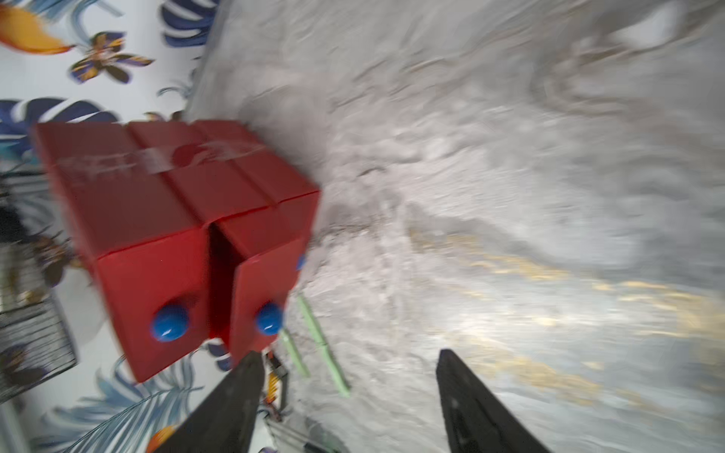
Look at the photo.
depth reading for the blue round knob near x=170, y=326:
9.3 inches
the blue round knob near x=170, y=326 lateral side:
left
